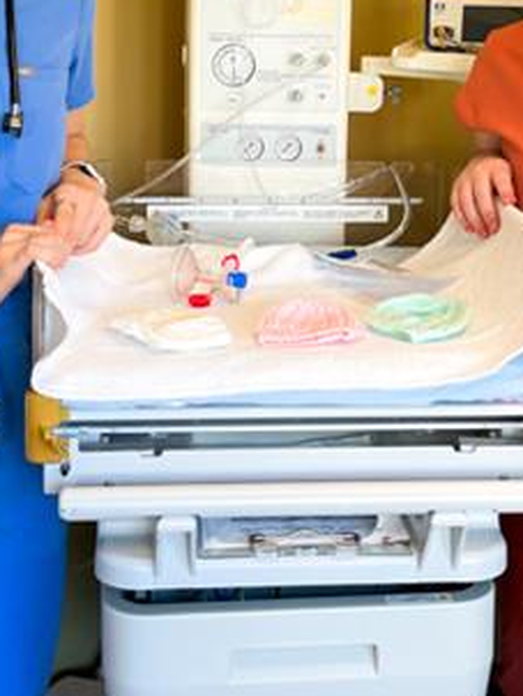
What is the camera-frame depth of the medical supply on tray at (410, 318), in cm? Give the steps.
Edge pixels: (366, 318), (467, 318)
Physical span parallel to the image plane ≈ 10.5 cm
Span in pixels = 467 - 366 = 101 px
Focal length ≈ 1380 px
Distance = focal length × physical span / span in pixels = 1380 × 10.5 / 101 = 143.5 cm
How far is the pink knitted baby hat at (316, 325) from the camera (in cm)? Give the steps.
Edge pixels: (255, 328), (360, 320)
Physical span parallel to the image plane ≈ 10.7 cm
Span in pixels = √((360 - 255)² + (328 - 320)²) = 105 px
Distance = focal length × physical span / span in pixels = 1380 × 10.7 / 105 = 140.6 cm
